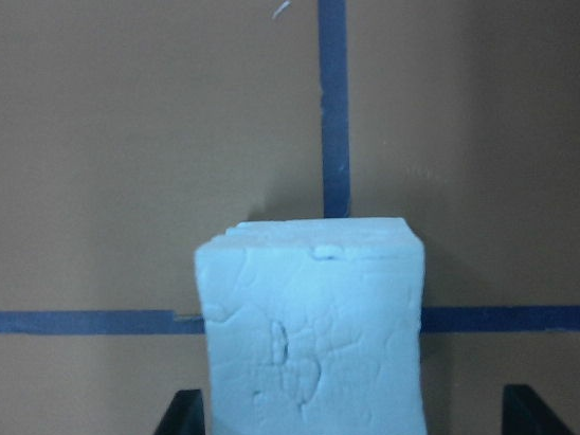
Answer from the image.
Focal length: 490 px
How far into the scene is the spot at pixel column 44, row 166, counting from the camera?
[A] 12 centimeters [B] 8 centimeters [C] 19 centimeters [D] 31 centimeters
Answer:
[C] 19 centimeters
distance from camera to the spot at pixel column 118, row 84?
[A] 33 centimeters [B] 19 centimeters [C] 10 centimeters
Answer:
[B] 19 centimeters
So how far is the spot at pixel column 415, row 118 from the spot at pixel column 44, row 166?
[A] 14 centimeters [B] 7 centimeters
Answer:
[A] 14 centimeters
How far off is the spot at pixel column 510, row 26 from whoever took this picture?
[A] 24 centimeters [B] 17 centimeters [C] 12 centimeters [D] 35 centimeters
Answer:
[B] 17 centimeters
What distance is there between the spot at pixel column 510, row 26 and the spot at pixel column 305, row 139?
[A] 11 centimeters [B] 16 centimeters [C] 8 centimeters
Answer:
[C] 8 centimeters
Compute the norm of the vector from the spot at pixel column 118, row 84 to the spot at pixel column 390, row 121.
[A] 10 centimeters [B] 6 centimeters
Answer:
[A] 10 centimeters
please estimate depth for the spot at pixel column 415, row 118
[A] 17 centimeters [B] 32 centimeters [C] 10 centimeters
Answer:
[A] 17 centimeters
